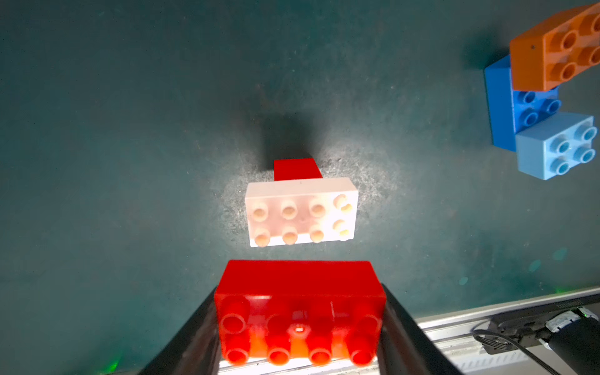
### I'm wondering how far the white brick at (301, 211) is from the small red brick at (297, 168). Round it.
4 centimetres

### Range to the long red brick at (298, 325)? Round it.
8 centimetres

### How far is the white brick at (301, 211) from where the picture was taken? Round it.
11 centimetres

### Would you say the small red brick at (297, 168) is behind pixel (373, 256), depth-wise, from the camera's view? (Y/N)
N

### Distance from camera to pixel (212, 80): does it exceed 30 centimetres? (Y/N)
N

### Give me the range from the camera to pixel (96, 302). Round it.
20 centimetres

